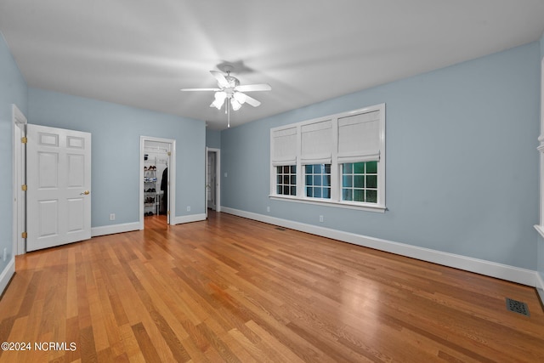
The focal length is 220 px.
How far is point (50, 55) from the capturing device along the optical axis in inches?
114

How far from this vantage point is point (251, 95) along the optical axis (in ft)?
14.2

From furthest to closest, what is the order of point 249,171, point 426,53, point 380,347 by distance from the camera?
1. point 249,171
2. point 426,53
3. point 380,347

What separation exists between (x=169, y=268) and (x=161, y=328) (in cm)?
128

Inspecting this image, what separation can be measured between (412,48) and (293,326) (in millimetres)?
3320

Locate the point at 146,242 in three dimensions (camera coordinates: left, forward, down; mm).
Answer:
(2349, 4203, 1147)

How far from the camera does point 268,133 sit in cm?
593

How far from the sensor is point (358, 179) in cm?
424

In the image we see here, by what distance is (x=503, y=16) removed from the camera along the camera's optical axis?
7.12ft

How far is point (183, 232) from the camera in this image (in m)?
4.95

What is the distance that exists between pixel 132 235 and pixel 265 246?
9.62 ft

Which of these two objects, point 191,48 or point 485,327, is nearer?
point 485,327

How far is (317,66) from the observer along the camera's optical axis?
3188mm

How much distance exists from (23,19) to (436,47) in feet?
14.6

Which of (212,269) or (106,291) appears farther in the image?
(212,269)

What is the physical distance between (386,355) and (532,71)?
3466 millimetres

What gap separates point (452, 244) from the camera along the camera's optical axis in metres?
3.10

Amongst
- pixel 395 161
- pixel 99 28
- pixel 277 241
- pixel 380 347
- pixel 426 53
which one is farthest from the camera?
pixel 277 241

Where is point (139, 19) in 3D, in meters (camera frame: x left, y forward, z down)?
(1.31, 2.22, -1.60)

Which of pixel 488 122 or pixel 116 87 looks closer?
pixel 488 122

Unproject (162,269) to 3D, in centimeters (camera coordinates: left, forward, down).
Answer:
(145, 297, 117)

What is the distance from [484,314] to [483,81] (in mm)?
2741

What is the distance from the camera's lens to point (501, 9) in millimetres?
2084
